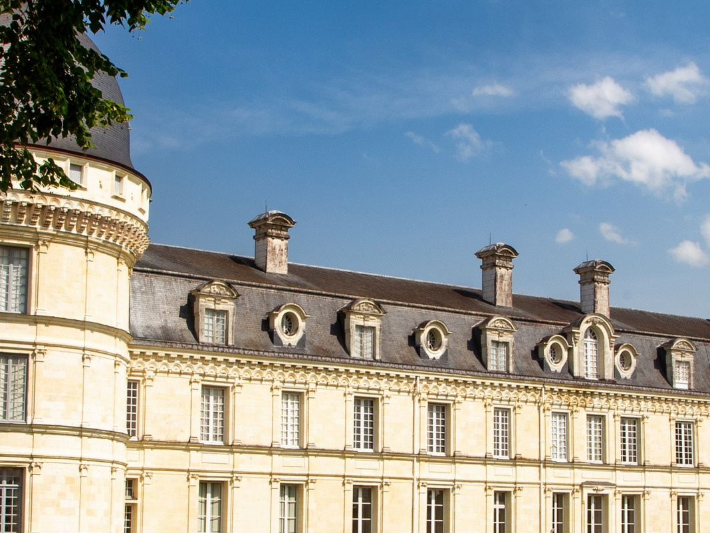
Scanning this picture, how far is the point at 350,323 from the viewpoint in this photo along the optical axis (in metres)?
39.1

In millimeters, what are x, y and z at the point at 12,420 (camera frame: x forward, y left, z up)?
(29503, 7825, -3536)

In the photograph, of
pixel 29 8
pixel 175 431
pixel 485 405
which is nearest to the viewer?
pixel 29 8

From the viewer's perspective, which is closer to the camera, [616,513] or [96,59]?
[96,59]

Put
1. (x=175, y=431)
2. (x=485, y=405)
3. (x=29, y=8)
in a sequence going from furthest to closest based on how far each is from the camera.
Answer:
(x=485, y=405) → (x=175, y=431) → (x=29, y=8)

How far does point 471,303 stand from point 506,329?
84.6 inches

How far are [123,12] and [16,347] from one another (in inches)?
758

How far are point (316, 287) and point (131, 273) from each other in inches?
297

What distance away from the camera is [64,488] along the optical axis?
29.7 m

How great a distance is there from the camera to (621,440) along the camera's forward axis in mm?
45097

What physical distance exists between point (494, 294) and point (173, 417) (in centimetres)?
1451

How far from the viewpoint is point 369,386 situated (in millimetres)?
39012

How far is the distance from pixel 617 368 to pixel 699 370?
4183mm

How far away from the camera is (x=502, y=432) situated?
42016mm

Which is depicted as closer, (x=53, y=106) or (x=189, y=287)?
(x=53, y=106)

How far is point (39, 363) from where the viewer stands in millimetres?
29775

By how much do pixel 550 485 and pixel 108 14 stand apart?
33.5 meters

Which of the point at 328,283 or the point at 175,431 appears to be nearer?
the point at 175,431

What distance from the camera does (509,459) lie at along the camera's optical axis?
137 ft

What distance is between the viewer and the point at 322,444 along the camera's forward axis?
37.7 meters

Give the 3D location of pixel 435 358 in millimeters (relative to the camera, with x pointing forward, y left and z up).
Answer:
(40767, -2527, -2904)

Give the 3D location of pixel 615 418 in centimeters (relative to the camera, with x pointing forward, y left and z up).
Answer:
(4494, -909, -531)

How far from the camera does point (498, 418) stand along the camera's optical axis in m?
42.0
